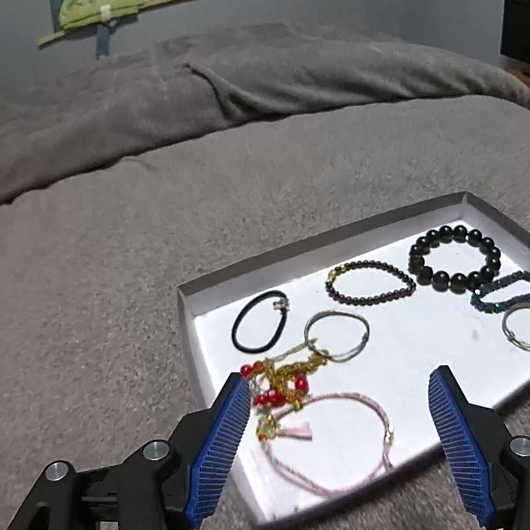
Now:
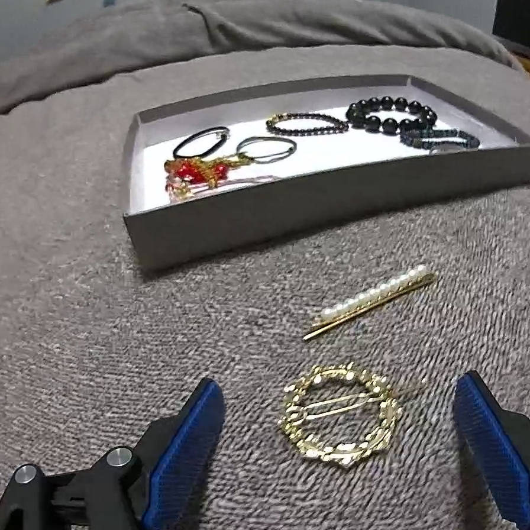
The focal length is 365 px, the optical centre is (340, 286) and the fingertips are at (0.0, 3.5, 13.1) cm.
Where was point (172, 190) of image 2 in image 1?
[261, 432]
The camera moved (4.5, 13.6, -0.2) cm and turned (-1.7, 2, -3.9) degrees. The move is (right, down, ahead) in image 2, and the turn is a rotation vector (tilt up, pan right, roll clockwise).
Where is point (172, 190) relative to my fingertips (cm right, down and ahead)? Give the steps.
Match in image 1: (261, 432)
Lens distortion: too large to triangulate
Estimated depth ≈ 21.8 cm
Right of the camera ≈ -11.1 cm
Down from the camera ≈ -6.3 cm
Offset = (right, down, depth) - fingertips = (-11.1, -6.3, 21.8) - (0.0, 3.5, 13.1) = (-11.1, -9.8, 8.7) cm
Would the fingertips close on that exact spot? no
